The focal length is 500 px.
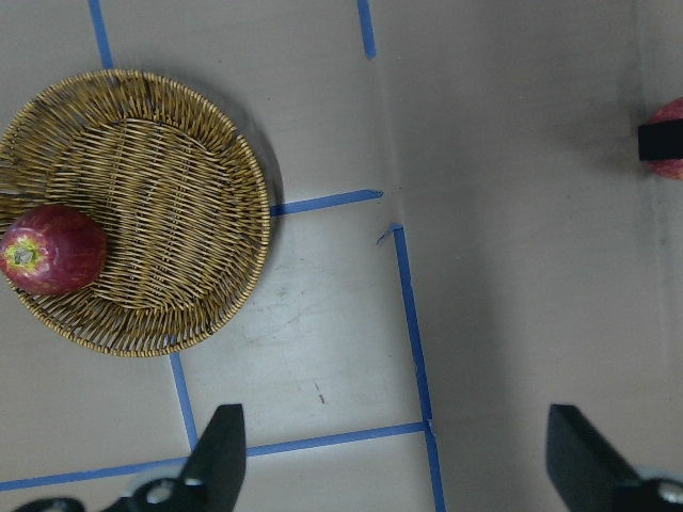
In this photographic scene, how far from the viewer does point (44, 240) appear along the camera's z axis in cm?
38.9

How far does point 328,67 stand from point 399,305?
0.749ft

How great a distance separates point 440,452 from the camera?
0.503 meters

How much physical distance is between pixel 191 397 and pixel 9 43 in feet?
1.207

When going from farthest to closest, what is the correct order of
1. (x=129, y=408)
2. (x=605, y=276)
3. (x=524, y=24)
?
(x=129, y=408) → (x=605, y=276) → (x=524, y=24)

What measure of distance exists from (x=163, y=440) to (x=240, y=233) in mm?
231

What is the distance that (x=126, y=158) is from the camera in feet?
1.487

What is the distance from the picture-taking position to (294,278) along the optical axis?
0.476 metres

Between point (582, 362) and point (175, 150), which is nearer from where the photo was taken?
point (175, 150)

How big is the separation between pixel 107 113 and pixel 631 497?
47.1 centimetres

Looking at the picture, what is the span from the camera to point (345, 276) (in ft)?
1.558

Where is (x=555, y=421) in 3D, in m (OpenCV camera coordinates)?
(0.055, 0.044, 0.133)

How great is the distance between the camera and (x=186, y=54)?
17.47 inches

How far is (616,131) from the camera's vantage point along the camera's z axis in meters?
0.448

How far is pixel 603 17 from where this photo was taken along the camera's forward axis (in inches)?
16.99

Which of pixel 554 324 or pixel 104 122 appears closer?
pixel 104 122

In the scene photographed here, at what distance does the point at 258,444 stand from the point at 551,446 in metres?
0.421

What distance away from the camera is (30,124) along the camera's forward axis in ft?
1.397

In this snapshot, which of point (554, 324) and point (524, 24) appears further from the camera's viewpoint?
point (554, 324)

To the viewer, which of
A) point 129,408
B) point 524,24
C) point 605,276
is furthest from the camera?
point 129,408

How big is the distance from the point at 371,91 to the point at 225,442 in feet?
1.250

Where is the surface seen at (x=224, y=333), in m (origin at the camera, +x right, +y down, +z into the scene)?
(-0.123, 0.076, 0.486)

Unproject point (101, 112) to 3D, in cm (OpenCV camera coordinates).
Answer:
(-22.0, -12.7, 44.0)
